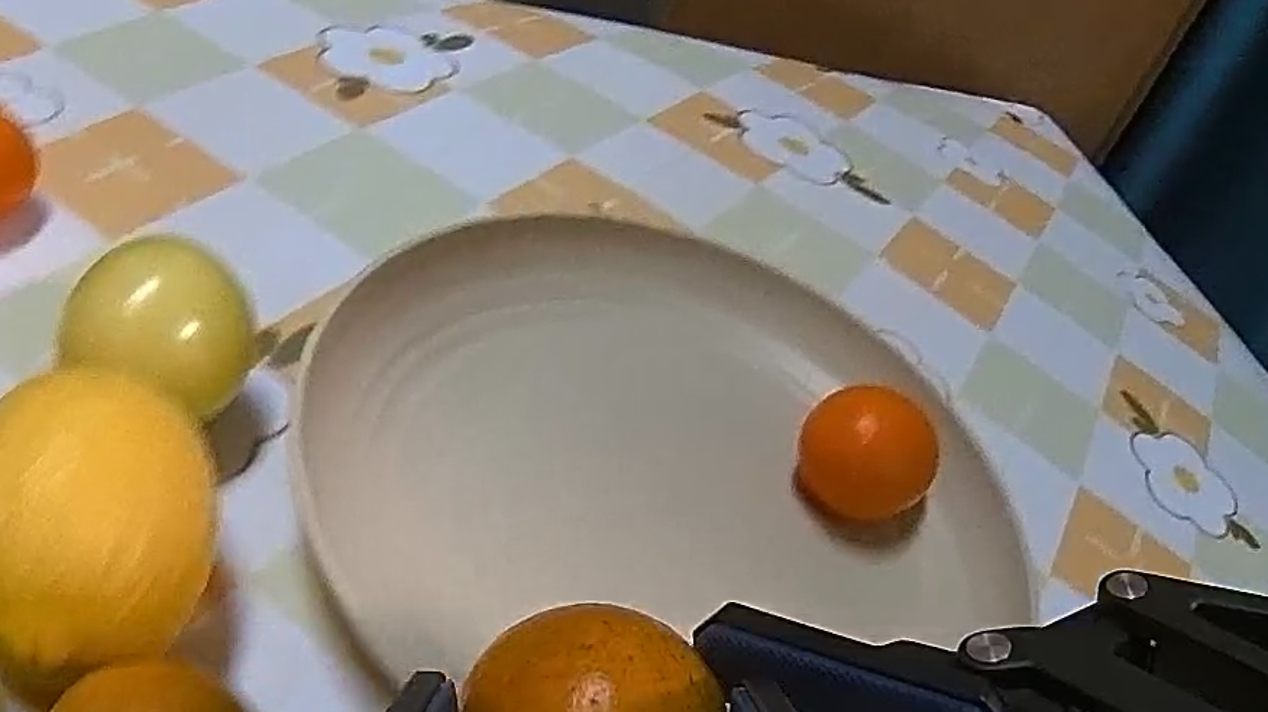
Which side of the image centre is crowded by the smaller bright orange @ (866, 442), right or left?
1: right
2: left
1
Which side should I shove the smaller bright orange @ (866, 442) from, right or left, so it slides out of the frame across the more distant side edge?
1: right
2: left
1
